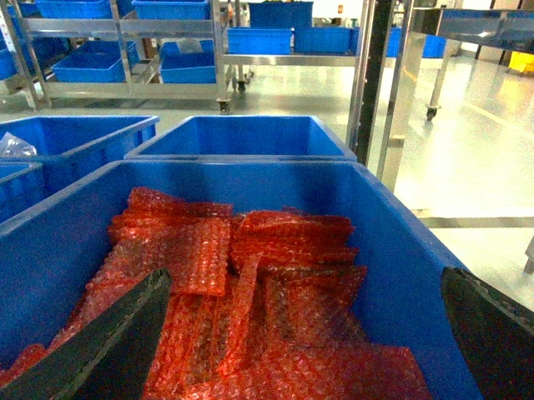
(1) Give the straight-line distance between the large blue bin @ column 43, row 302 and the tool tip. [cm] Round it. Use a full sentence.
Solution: The separation between the fingertips and the large blue bin @ column 43, row 302 measures 29 centimetres.
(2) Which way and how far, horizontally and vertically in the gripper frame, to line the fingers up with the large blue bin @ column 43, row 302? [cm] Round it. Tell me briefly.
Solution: Move the gripper 21 centimetres left and 15 centimetres down.
